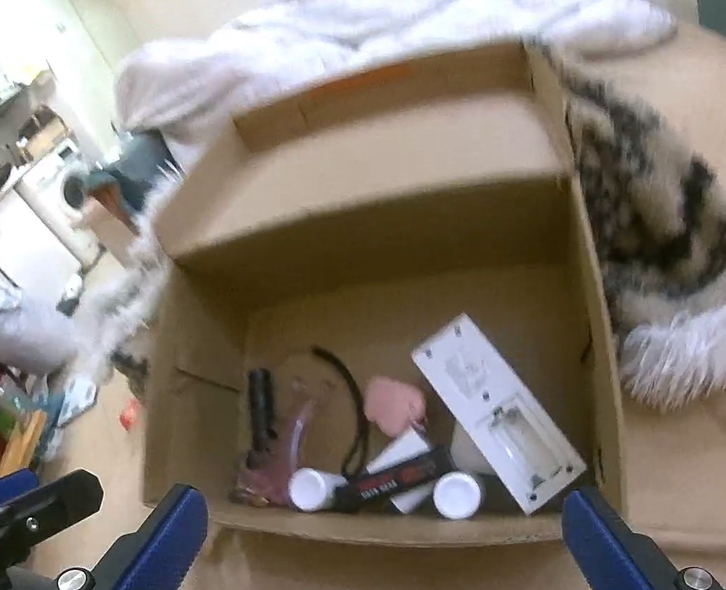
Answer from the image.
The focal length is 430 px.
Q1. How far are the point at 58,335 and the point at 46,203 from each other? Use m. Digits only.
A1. 1.170

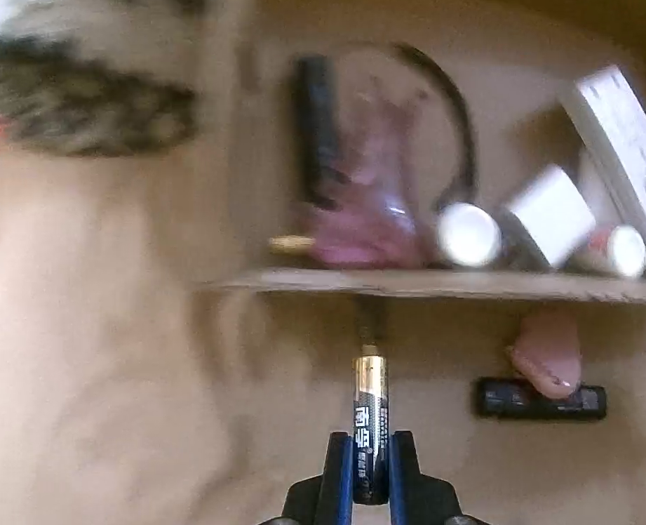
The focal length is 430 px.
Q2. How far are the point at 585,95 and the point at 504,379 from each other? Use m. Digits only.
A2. 0.161

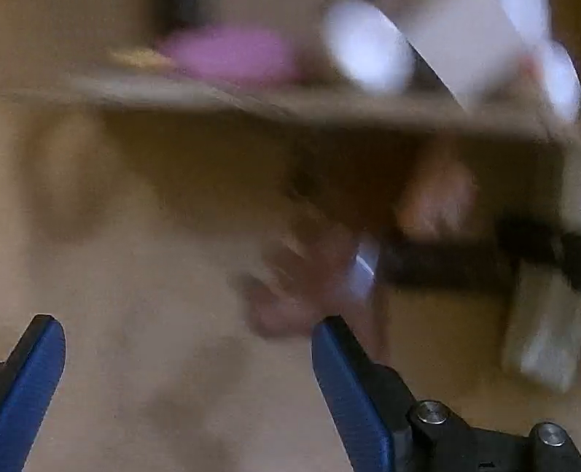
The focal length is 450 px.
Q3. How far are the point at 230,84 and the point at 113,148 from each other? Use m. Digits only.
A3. 0.047

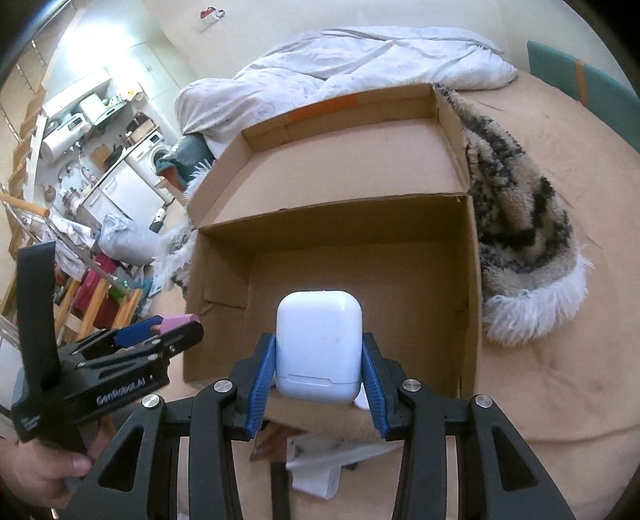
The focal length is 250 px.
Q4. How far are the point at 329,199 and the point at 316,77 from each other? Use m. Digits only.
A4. 1.017

